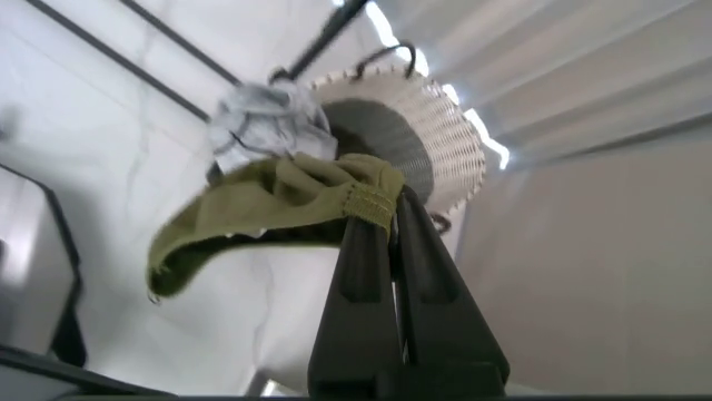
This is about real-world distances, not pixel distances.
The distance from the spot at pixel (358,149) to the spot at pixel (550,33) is 70 centimeters.
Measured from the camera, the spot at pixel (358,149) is 103 centimeters away.
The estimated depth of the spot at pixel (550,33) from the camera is 110 centimeters.
